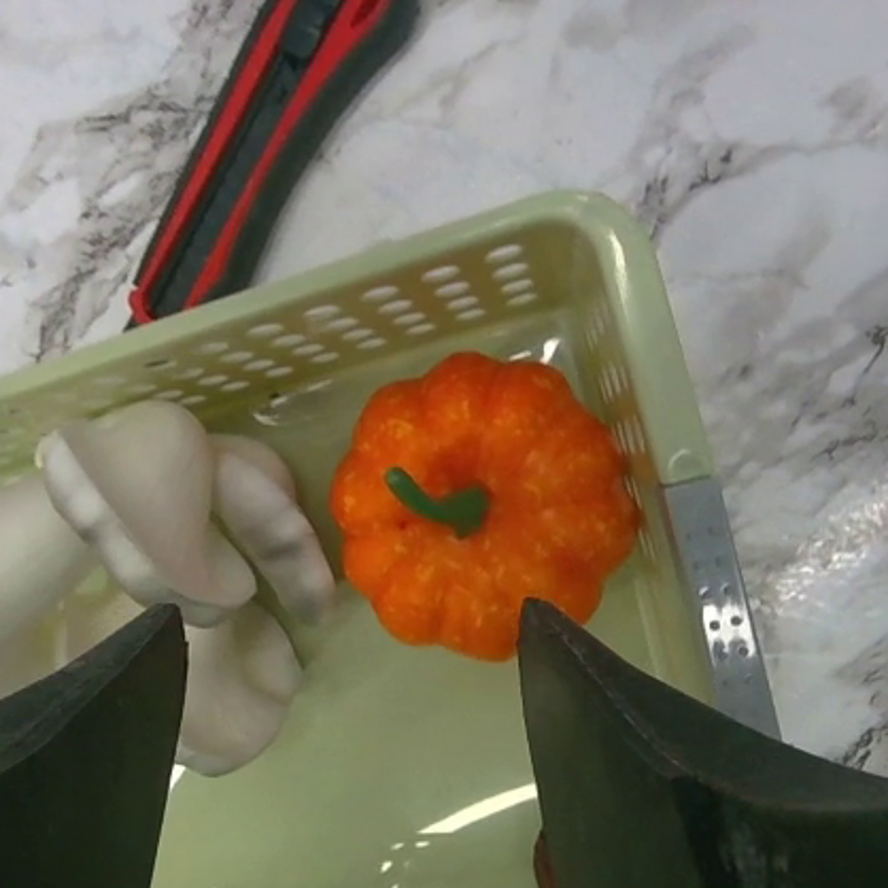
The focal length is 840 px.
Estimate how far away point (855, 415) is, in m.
0.235
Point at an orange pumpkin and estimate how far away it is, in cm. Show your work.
Position in the image: (485, 504)
Endpoints: (344, 571), (615, 442)
Size in pixels = sqrt((615 - 344)**2 + (571 - 442)**2) = 300 px
Physical size ~ 7.7 cm
Distance = focal length * physical size / size in pixels = 840 * 7.7 / 300 = 21.6 cm
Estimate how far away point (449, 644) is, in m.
0.220
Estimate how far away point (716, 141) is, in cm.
23.8
